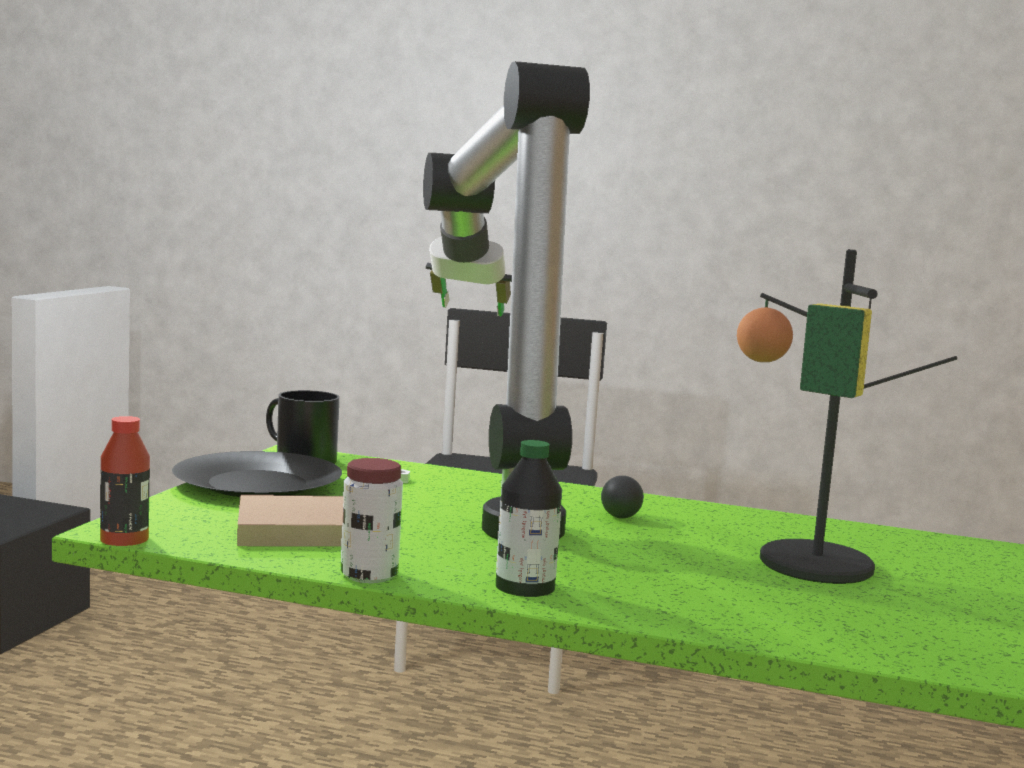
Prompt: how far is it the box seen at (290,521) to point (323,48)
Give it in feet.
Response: 9 feet.

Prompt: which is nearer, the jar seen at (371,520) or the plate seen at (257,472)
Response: The jar.

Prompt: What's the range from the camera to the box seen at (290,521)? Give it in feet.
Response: 5 feet.

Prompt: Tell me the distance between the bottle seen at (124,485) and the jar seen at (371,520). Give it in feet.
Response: 1 foot.

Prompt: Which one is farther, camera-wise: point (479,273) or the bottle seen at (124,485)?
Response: Point (479,273).

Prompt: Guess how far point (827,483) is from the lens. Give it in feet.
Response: 5 feet.

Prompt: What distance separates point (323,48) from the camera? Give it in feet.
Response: 13 feet.

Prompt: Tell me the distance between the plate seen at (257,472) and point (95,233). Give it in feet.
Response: 9 feet.

